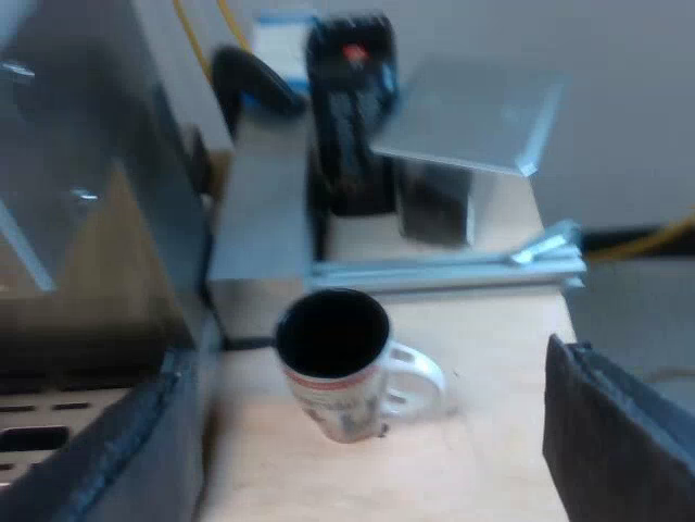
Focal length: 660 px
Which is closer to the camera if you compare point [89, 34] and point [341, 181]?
point [89, 34]
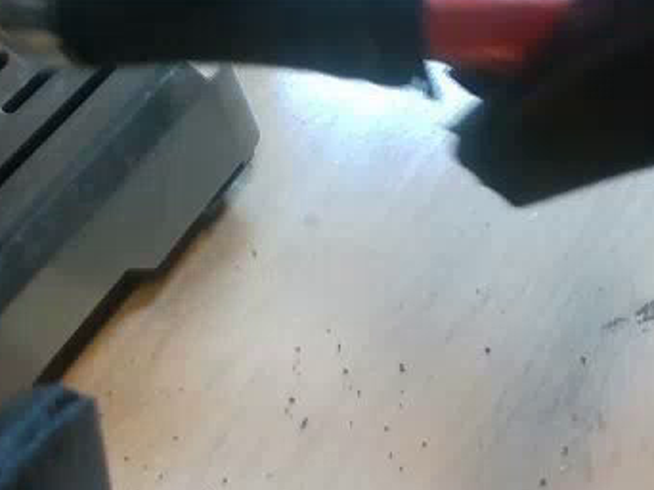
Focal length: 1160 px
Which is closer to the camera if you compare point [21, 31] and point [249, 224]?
point [21, 31]
